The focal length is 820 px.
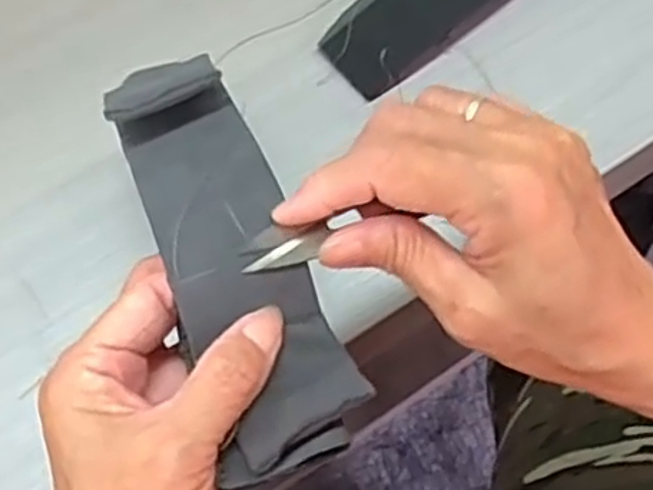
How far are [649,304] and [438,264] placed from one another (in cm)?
6.9

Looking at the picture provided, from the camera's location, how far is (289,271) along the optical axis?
0.28 meters

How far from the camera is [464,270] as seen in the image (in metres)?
0.26

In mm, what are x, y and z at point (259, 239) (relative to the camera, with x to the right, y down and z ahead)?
(-22, -2, 273)

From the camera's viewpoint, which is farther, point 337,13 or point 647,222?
point 647,222

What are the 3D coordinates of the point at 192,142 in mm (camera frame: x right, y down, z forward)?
(-49, -37, 302)

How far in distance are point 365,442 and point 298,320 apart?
0.85 metres

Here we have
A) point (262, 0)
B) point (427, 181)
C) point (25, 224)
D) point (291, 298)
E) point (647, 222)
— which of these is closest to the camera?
point (427, 181)

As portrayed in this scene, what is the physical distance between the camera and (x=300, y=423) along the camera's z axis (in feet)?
0.82

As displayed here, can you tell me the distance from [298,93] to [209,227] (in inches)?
6.60

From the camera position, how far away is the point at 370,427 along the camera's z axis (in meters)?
1.10

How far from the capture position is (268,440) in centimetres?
24.9

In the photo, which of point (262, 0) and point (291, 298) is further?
point (262, 0)

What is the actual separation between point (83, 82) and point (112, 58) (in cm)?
2.2

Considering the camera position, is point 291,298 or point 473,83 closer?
point 291,298

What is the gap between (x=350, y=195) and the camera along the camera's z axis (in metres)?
0.26

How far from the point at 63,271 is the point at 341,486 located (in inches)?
29.28

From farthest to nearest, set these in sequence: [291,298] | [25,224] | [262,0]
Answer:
[262,0]
[25,224]
[291,298]

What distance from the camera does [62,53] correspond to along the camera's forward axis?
0.48 meters

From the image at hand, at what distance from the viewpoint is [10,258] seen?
1.323ft

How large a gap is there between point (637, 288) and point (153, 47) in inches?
12.53

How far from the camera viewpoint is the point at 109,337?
265 mm

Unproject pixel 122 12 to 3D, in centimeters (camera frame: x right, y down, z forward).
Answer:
(-12.0, -13.7, 48.7)
